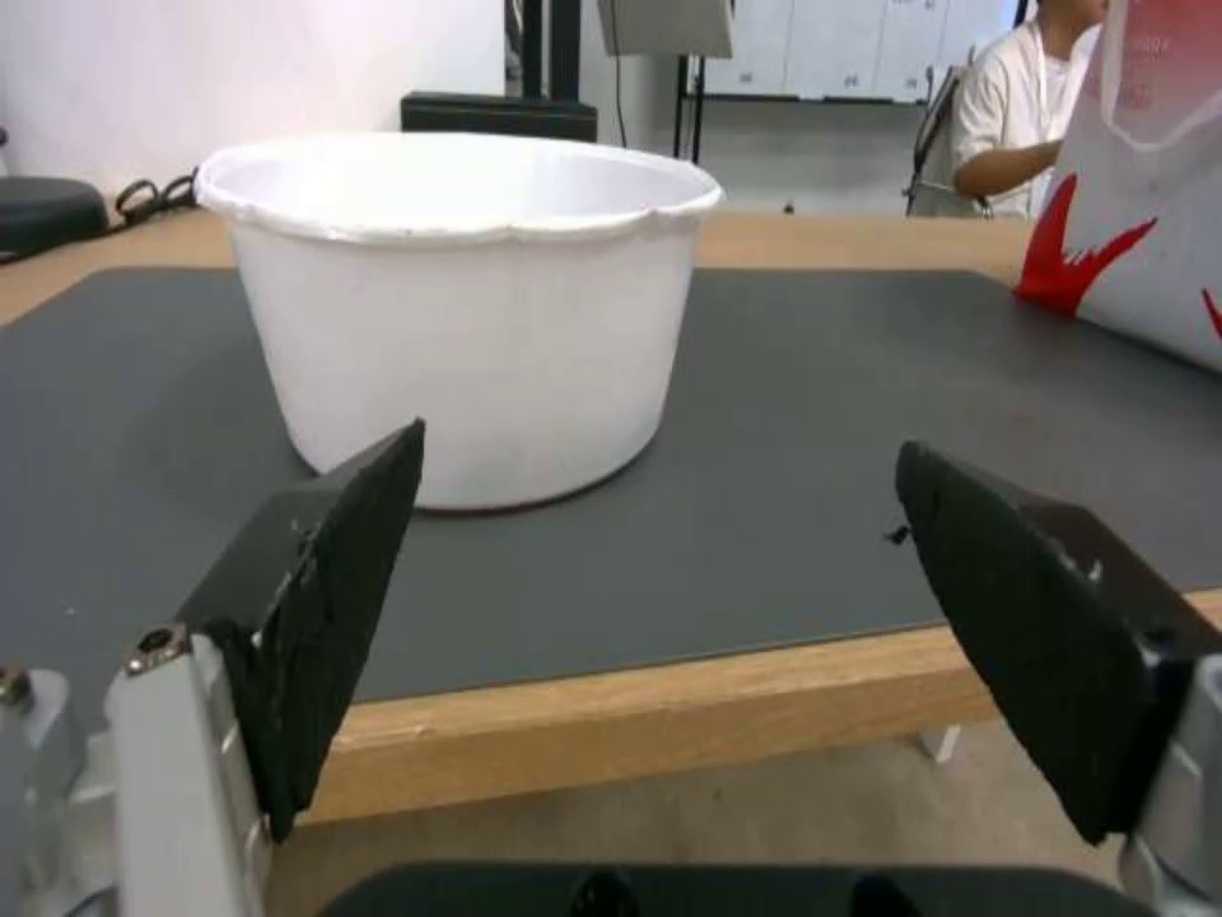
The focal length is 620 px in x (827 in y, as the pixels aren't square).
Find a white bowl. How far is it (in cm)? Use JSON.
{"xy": [481, 284], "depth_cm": 21.7}
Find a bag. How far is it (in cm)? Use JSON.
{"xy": [1127, 243], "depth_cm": 46.4}
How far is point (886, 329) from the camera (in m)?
0.47
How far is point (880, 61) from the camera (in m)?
2.76
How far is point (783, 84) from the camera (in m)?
2.70
